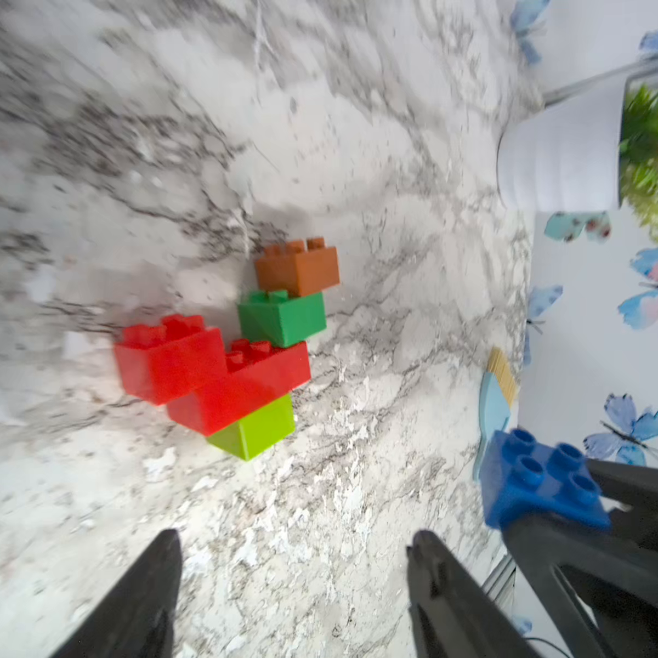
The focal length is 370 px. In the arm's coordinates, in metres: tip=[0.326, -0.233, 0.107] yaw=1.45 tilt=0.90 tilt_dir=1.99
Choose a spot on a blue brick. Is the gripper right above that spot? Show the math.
Blue brick: at (531, 476)
Spot straight below the gripper: (135, 453)
Offset right in the picture ≈ 0.071 m
Offset up in the picture ≈ 0.006 m (as if seen from straight overhead; perspective puts the point's pixel below the landing spot)
Picture right, in the arm's axes = (cos(yaw), sin(yaw)) = (cos(1.45), sin(1.45)) = (0.121, 0.993)
Picture up, in the arm's axes = (-sin(yaw), cos(yaw)) = (-0.993, 0.121)
Move = offset right * picture right + offset up * picture up = 0.071 * (0.121, 0.993) + 0.006 * (-0.993, 0.121) = (0.003, 0.071) m
Target = tip + move = (0.326, -0.233) + (0.003, 0.071) = (0.329, -0.162) m
Distance to move = sqrt(0.003^2 + 0.071^2) = 0.071 m
Lined up (within 0.02 m)? 0.071 >= 0.02, so no
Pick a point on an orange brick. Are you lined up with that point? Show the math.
Orange brick: at (297, 268)
Spot straight below the gripper: (135, 453)
Offset right in the picture ≈ 0.062 m
Offset up in the picture ≈ 0.075 m
Picture right, in the arm's axes = (cos(yaw), sin(yaw)) = (cos(1.45), sin(1.45)) = (0.121, 0.993)
Picture up, in the arm's axes = (-sin(yaw), cos(yaw)) = (-0.993, 0.121)
Move = offset right * picture right + offset up * picture up = 0.062 * (0.121, 0.993) + 0.075 * (-0.993, 0.121) = (-0.067, 0.071) m
Target = tip + move = (0.326, -0.233) + (-0.067, 0.071) = (0.259, -0.162) m
Distance to move = sqrt((-0.067)^2 + 0.071^2) = 0.098 m
Lined up (within 0.02 m)? 0.098 >= 0.02, so no
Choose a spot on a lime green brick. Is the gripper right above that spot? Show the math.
Lime green brick: at (268, 423)
Spot straight below the gripper: (135, 453)
Offset right in the picture ≈ 0.046 m
Offset up in the picture ≈ 0.009 m
Picture right, in the arm's axes = (cos(yaw), sin(yaw)) = (cos(1.45), sin(1.45)) = (0.121, 0.993)
Picture up, in the arm's axes = (-sin(yaw), cos(yaw)) = (-0.993, 0.121)
Move = offset right * picture right + offset up * picture up = 0.046 * (0.121, 0.993) + 0.009 * (-0.993, 0.121) = (-0.003, 0.047) m
Target = tip + move = (0.326, -0.233) + (-0.003, 0.047) = (0.323, -0.186) m
Distance to move = sqrt((-0.003)^2 + 0.047^2) = 0.047 m
Lined up (within 0.02 m)? 0.047 >= 0.02, so no
